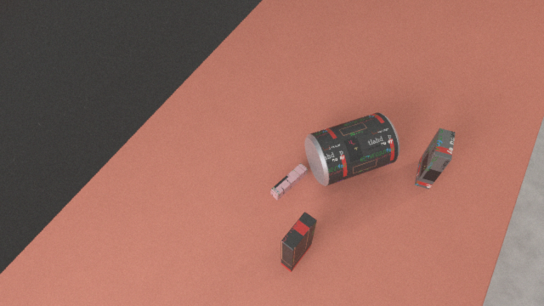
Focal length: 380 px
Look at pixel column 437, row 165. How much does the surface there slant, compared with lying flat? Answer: approx. 90 degrees
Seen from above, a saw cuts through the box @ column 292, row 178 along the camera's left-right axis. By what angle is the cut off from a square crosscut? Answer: approx. 48 degrees
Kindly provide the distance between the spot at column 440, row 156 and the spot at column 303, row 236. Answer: approx. 0.200 m
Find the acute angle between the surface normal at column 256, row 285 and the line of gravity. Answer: approx. 0 degrees
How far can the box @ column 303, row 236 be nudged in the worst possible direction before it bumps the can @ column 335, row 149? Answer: approx. 0.072 m
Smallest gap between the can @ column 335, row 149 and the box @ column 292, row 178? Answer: approx. 0.007 m
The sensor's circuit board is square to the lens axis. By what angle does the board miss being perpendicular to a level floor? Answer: approx. 59 degrees
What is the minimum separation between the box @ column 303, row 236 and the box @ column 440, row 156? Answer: approx. 0.173 m
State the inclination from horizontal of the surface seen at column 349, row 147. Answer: approx. 23 degrees
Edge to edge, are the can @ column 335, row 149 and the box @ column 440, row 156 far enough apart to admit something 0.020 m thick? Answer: yes
